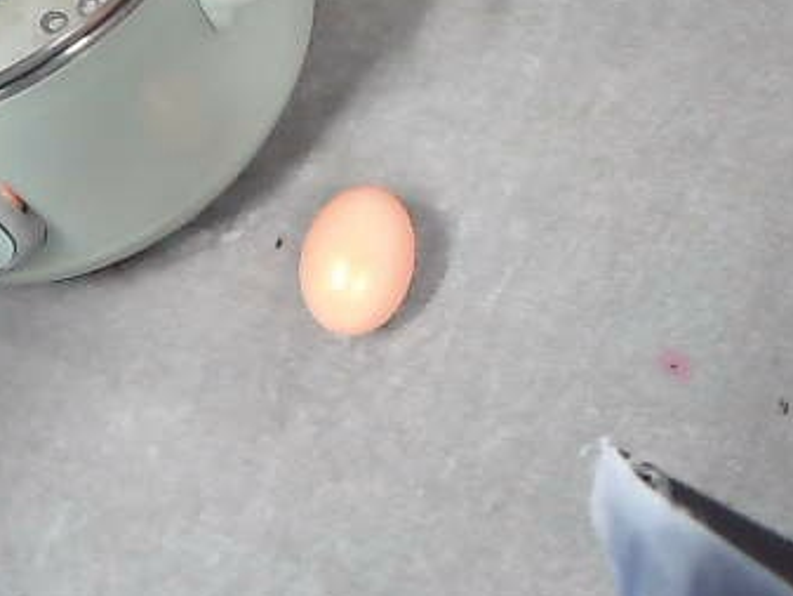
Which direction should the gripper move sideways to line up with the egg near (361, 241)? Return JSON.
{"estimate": "right"}
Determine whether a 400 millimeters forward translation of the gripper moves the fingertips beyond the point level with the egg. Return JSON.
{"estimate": true}
